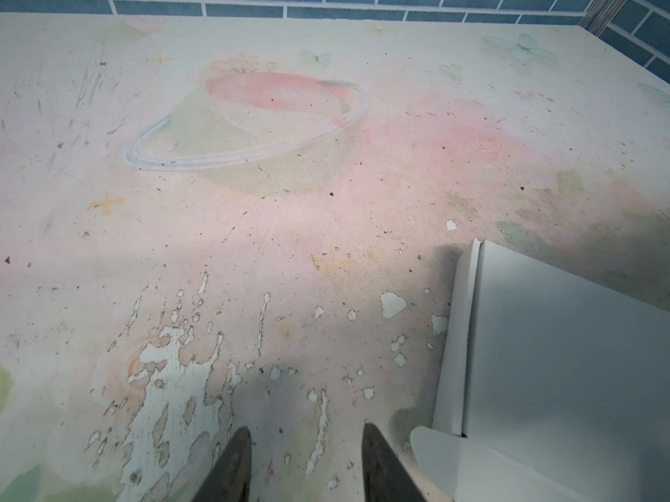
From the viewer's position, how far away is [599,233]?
300 mm

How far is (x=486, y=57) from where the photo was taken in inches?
19.57

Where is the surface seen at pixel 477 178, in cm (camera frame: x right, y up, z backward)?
(14.3, 6.7, -31.3)

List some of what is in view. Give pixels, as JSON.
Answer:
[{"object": "paper box", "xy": [587, 369]}]

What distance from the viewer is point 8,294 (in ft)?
0.514

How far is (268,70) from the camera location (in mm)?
365

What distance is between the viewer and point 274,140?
28.8 centimetres

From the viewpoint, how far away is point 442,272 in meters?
0.234

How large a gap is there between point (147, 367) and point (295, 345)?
89mm

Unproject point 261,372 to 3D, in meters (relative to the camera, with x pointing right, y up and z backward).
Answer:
(-0.045, -0.070, -0.164)

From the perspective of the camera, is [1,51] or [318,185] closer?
[318,185]

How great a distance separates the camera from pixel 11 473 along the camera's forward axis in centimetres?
11.2

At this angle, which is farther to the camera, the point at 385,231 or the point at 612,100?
the point at 612,100

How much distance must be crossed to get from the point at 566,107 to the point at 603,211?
192 millimetres

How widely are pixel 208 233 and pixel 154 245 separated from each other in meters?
0.039

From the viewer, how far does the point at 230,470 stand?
0.218 feet

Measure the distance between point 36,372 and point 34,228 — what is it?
106mm
